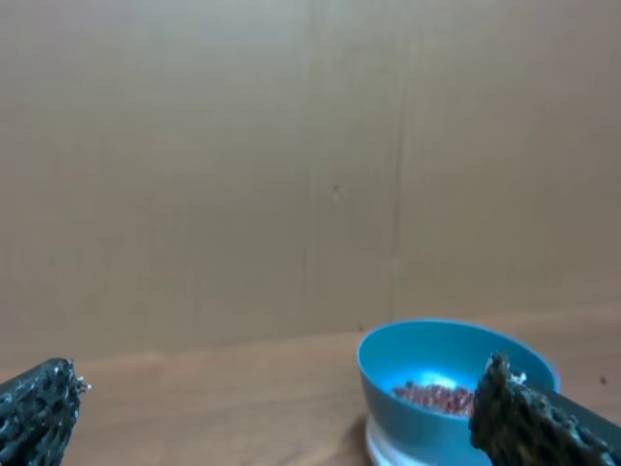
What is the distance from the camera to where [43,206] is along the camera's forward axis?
53.8 centimetres

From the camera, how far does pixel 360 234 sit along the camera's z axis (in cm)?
66.0

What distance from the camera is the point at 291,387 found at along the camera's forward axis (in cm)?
52.6

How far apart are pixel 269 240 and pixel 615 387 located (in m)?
0.476

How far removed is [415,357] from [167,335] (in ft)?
1.195

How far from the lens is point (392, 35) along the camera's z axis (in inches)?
23.71

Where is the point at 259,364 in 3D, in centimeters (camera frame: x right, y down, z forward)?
(-7.2, 18.3, 58.2)

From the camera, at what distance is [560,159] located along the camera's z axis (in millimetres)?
719

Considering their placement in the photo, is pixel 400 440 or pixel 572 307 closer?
pixel 400 440

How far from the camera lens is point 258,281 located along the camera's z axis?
0.636 meters

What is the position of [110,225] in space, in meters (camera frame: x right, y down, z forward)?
(-0.278, -0.010, 0.565)

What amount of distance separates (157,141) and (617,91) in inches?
28.94

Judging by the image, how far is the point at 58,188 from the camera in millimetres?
538

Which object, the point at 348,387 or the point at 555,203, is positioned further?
the point at 555,203

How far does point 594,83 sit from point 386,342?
0.575 meters

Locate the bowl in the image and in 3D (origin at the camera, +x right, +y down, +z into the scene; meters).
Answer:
(399, 408), at (0.069, 0.138, 0.333)

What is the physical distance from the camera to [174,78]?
544 millimetres

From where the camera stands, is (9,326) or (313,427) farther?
(9,326)
